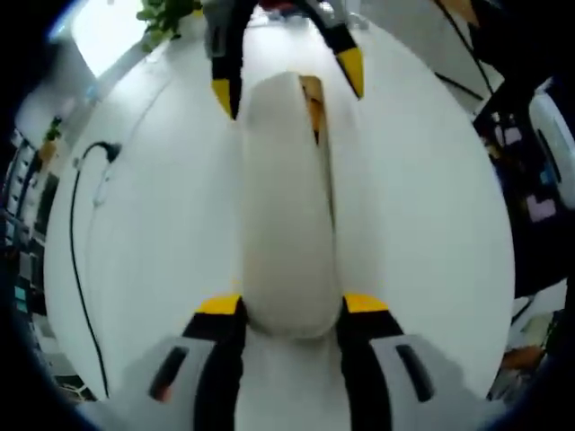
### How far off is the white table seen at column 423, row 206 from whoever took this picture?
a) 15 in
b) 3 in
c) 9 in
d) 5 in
d) 5 in

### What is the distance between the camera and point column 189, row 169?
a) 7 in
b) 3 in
a) 7 in

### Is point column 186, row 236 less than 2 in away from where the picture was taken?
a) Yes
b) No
b) No

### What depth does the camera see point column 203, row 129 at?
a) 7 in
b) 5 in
a) 7 in

